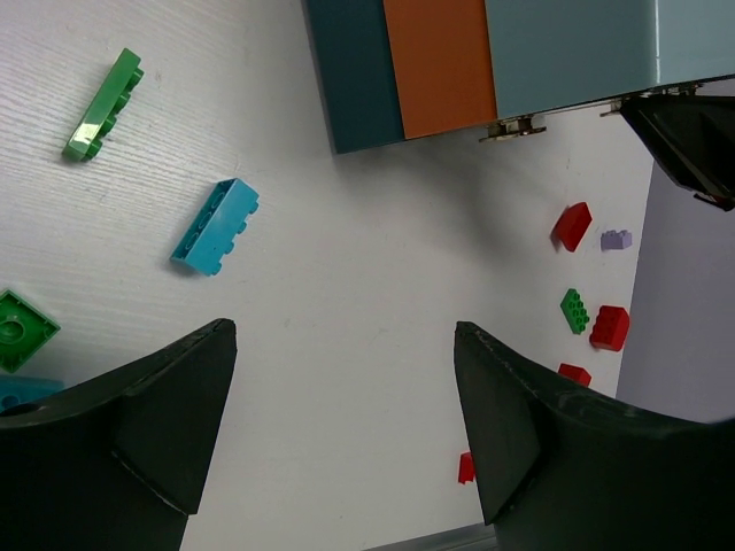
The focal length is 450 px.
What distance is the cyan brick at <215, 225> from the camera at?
That's 28.3cm.

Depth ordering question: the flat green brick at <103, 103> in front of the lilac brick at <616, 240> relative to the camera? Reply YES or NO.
YES

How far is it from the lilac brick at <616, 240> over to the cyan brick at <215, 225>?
Around 60.0cm, point to point.

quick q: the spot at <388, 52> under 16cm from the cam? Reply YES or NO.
NO

